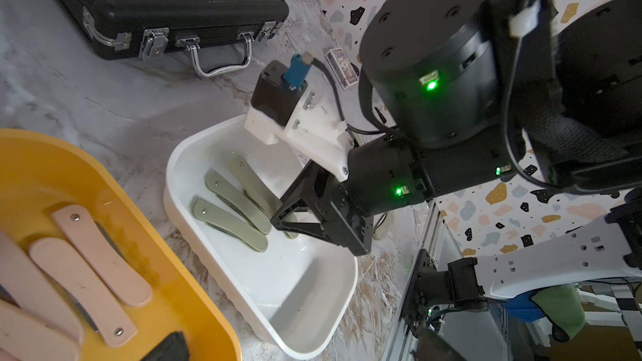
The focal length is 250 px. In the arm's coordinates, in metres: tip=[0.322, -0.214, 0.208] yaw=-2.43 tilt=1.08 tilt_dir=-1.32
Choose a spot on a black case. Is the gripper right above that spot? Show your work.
Black case: pixel (210, 5)
Going straight down, the gripper lands at: (168, 335)
Offset right in the picture: about -0.041 m (measured parallel to the ground, though from here the point appears right of the landing spot)
Offset up in the picture: about 0.330 m
Picture right, in the arm's axes = (cos(yaw), sin(yaw)) = (cos(-2.43), sin(-2.43)) = (-0.757, -0.653)
Picture up, in the arm's axes = (-sin(yaw), cos(yaw)) = (0.653, -0.757)
Move = offset right * picture right + offset up * picture up = -0.041 * (-0.757, -0.653) + 0.330 * (0.653, -0.757) = (0.247, -0.223) m
New position = tip + move = (0.322, -0.214) + (0.247, -0.223) = (0.569, -0.437) m
Distance to move = sqrt(0.247^2 + (-0.223)^2) = 0.333 m
Lined up (within 0.02 m)? 0.333 >= 0.02, so no
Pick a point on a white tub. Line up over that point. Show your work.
White tub: pixel (289, 287)
Going straight down, the gripper lands at: (168, 335)
Offset right in the picture: about 0.137 m
Offset up in the picture: about 0.051 m
Picture right, in the arm's axes = (cos(yaw), sin(yaw)) = (cos(-2.43), sin(-2.43)) = (-0.757, -0.653)
Picture up, in the arm's axes = (-sin(yaw), cos(yaw)) = (0.653, -0.757)
Move = offset right * picture right + offset up * picture up = 0.137 * (-0.757, -0.653) + 0.051 * (0.653, -0.757) = (-0.070, -0.128) m
New position = tip + move = (0.322, -0.214) + (-0.070, -0.128) = (0.252, -0.342) m
Distance to move = sqrt((-0.070)^2 + (-0.128)^2) = 0.146 m
Lined up before the move (within 0.02 m)? 0.146 >= 0.02, so no
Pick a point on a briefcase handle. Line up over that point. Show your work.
Briefcase handle: pixel (188, 42)
Going straight down, the gripper lands at: (168, 335)
Offset right in the picture: about -0.050 m (measured parallel to the ground, though from here the point appears right of the landing spot)
Offset up in the picture: about 0.298 m
Picture right, in the arm's axes = (cos(yaw), sin(yaw)) = (cos(-2.43), sin(-2.43)) = (-0.757, -0.653)
Picture up, in the arm's axes = (-sin(yaw), cos(yaw)) = (0.653, -0.757)
Move = offset right * picture right + offset up * picture up = -0.050 * (-0.757, -0.653) + 0.298 * (0.653, -0.757) = (0.232, -0.193) m
New position = tip + move = (0.322, -0.214) + (0.232, -0.193) = (0.554, -0.407) m
Distance to move = sqrt(0.232^2 + (-0.193)^2) = 0.302 m
Lined up before the move (within 0.02 m)? 0.302 >= 0.02, so no
